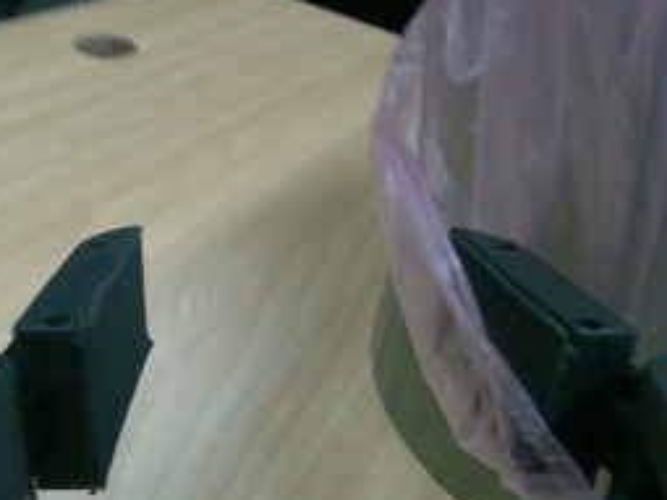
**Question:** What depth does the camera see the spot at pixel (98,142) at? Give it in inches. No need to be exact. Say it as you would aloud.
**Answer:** Thirteen inches.

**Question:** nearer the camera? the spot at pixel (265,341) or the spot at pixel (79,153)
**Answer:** The spot at pixel (265,341).

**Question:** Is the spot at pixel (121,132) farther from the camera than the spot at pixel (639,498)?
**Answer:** Yes.

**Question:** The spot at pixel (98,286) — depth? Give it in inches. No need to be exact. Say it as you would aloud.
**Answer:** Three inches.

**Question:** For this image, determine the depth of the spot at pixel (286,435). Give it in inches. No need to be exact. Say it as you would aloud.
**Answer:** Eight inches.

